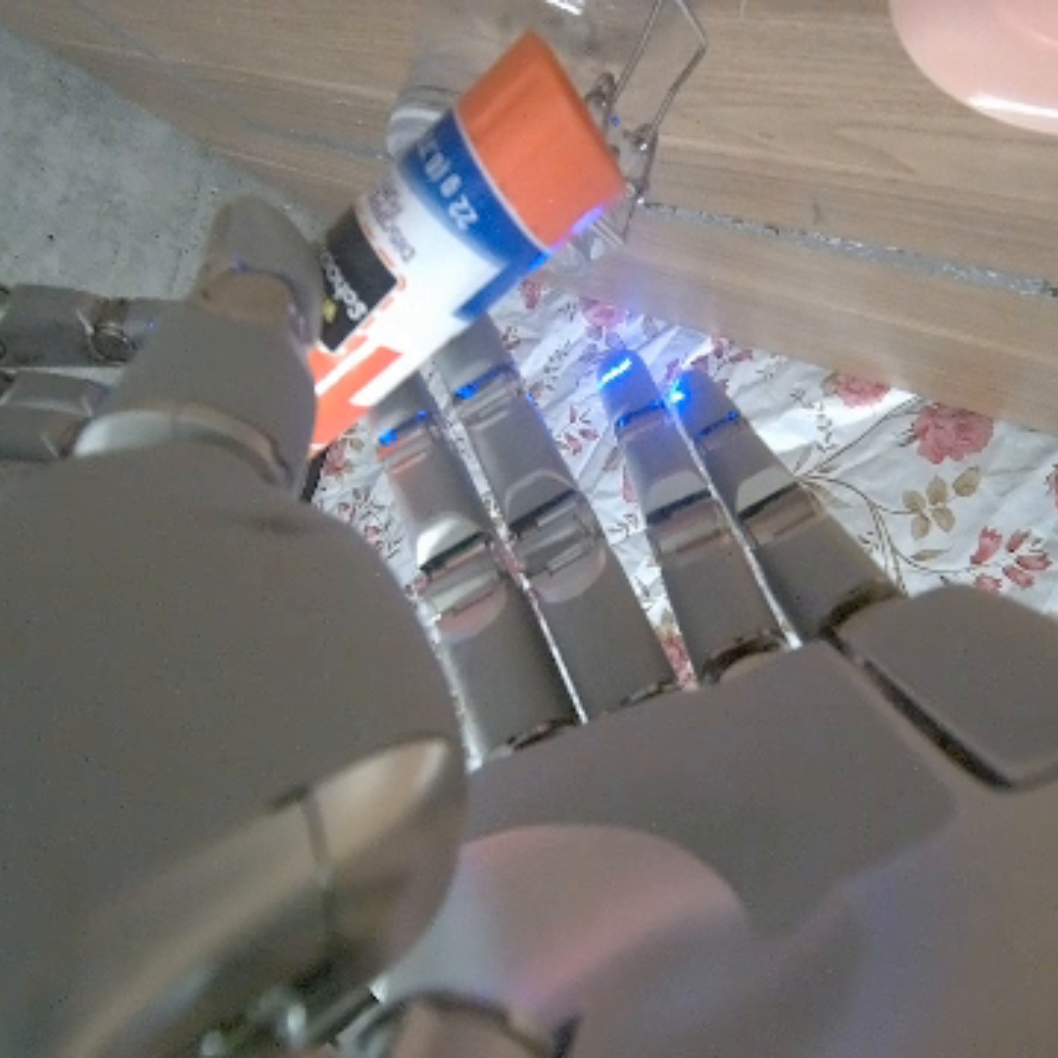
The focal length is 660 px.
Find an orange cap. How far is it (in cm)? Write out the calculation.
Position in the image: (536, 136)
Edge pixels: (489, 171), (587, 111)
Apparent size = √((587 - 489)² + (171 - 111)²) = 115 px
Real size ≈ 1.7 cm
Depth = focal length × real size / apparent size = 660 × 1.7 / 115 = 9.8 cm
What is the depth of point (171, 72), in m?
0.525
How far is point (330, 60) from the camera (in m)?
0.381
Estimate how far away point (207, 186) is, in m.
0.754
